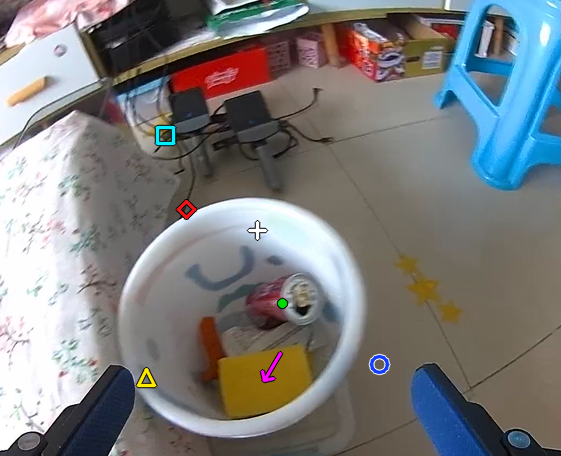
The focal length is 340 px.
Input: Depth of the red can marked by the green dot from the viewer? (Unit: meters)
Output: 0.312 m
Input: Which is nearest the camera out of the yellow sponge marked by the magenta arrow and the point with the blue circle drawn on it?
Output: The yellow sponge marked by the magenta arrow
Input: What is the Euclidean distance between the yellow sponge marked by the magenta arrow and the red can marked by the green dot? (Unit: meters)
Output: 0.076 m
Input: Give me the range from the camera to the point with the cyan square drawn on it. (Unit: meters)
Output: 0.803 m
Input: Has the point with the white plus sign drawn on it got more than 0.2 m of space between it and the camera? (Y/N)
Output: Y
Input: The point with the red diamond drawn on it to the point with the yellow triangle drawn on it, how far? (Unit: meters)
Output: 0.523 m
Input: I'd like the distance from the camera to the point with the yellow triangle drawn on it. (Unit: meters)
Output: 0.217 m
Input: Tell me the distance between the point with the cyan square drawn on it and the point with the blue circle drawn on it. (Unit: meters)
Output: 0.698 m
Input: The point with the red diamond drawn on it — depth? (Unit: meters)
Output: 0.709 m
